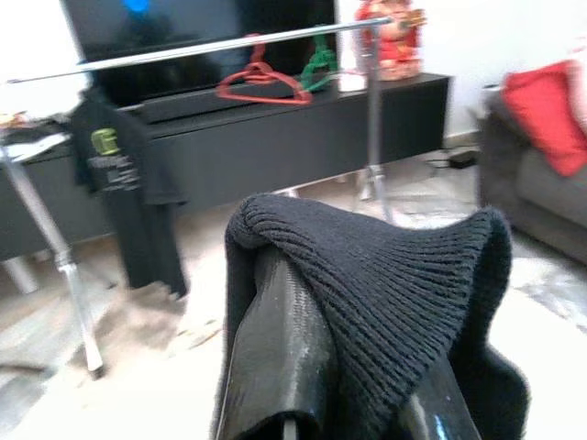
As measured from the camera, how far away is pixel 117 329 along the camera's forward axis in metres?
1.222

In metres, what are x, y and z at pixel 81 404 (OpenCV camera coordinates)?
(-0.586, 0.504, 0.995)

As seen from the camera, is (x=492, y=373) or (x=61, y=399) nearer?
(x=492, y=373)

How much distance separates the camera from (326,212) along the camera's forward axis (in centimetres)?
8.4

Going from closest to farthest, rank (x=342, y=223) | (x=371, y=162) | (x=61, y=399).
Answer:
1. (x=342, y=223)
2. (x=61, y=399)
3. (x=371, y=162)

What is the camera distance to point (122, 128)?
93.5cm

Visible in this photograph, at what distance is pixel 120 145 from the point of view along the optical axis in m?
0.966

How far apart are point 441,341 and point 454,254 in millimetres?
15

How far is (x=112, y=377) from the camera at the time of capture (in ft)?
3.471

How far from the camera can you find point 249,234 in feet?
0.278

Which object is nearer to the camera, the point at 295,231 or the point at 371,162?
the point at 295,231

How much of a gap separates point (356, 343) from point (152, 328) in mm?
1294

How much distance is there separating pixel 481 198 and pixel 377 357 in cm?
153.7

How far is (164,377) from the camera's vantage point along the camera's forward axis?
104.0 centimetres

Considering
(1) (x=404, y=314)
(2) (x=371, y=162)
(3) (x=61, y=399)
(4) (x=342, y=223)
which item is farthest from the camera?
(2) (x=371, y=162)

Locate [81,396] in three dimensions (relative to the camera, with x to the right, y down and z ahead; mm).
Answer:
(-598, 491, 1016)

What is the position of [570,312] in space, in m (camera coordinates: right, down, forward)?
(0.793, 0.272, 1.073)

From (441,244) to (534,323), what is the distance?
1220 mm

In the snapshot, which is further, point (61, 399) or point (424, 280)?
point (61, 399)

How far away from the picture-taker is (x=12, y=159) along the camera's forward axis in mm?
965

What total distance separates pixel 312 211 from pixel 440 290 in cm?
3.3

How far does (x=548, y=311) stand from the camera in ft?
3.558

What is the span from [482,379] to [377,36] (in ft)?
3.999
